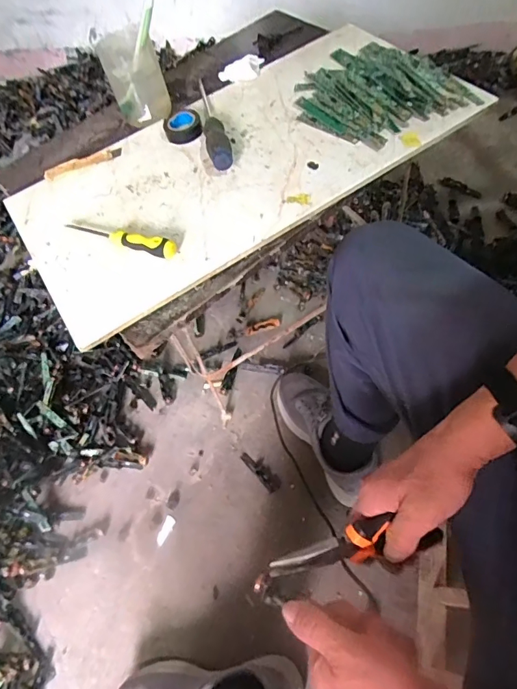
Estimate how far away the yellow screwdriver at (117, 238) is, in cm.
54.6
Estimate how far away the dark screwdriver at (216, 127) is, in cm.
64.9
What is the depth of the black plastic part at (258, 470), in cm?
86.3
